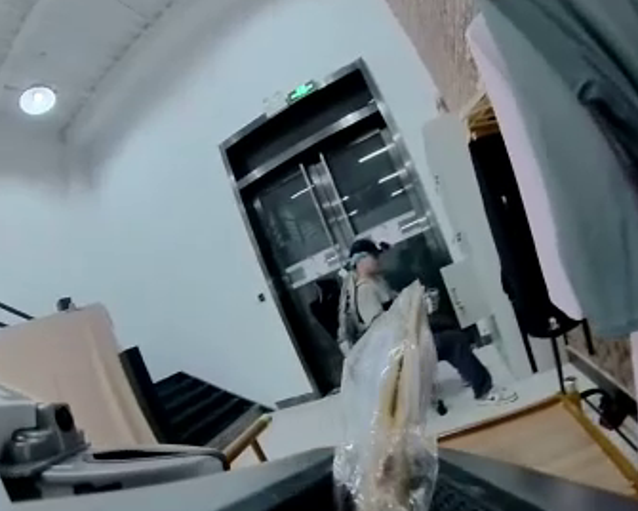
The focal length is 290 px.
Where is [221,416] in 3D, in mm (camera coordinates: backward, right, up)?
(-3089, -1217, -1822)

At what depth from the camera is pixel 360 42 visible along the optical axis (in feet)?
9.587

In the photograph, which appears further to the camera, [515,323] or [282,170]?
[282,170]

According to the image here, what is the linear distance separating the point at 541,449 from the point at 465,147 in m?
1.787

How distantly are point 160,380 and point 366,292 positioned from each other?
3.663 metres

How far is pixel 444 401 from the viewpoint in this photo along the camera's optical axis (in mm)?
1703

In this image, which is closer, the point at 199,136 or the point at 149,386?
the point at 149,386

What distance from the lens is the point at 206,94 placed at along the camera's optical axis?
3607mm

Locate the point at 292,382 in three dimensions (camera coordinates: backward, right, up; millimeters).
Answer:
(-3219, -357, -1465)

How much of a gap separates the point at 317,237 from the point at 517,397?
2516 mm

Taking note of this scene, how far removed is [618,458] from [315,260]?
3.133 metres

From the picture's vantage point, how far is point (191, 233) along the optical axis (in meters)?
3.664

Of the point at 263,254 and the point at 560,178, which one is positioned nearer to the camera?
the point at 560,178

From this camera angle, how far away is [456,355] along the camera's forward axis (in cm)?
158.1

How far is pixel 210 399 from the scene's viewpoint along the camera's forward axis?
3371 mm

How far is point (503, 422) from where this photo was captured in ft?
1.303

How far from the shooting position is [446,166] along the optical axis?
170.9 centimetres
